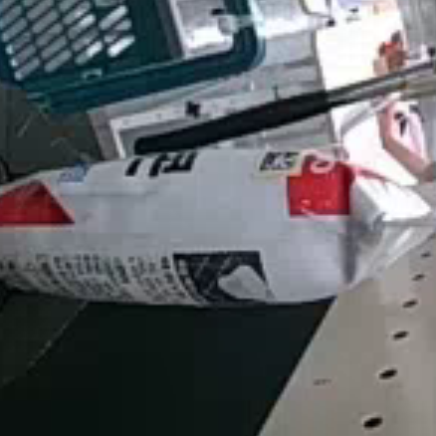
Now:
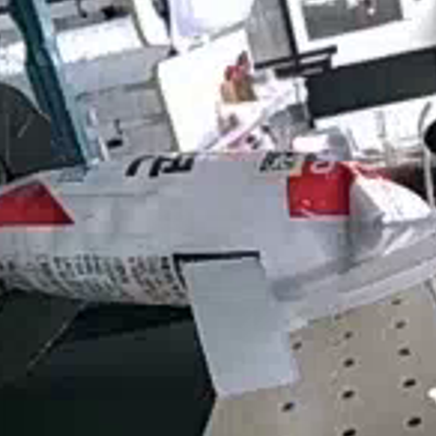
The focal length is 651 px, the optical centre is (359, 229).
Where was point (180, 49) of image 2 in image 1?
[338, 19]
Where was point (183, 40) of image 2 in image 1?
[341, 11]
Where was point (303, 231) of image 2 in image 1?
moved
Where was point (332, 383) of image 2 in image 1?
out of view
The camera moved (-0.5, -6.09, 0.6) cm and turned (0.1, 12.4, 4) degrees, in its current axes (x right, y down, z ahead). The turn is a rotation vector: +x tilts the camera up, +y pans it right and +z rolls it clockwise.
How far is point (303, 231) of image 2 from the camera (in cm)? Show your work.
Match in image 1: it moved, so can't triangulate
Depth by eye ≈ 9.7 cm
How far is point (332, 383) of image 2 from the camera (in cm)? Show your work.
Match in image 1: out of view, so can't triangulate
Depth by eye ≈ 31.6 cm
